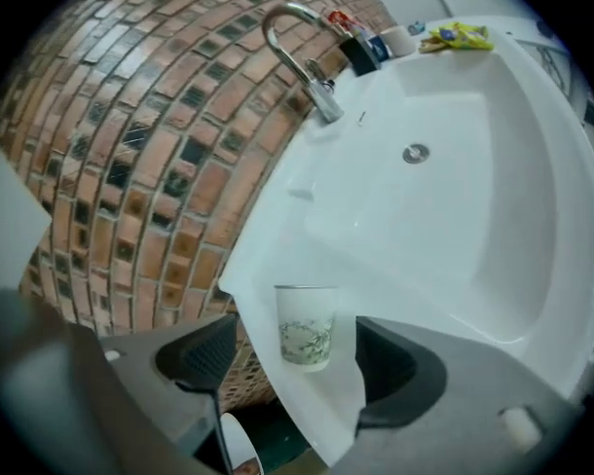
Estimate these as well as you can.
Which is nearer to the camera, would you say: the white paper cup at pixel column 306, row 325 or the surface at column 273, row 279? That would be the white paper cup at pixel column 306, row 325.
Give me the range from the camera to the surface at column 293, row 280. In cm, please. 22.3 cm, roughly.
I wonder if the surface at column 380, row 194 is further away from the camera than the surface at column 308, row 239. no
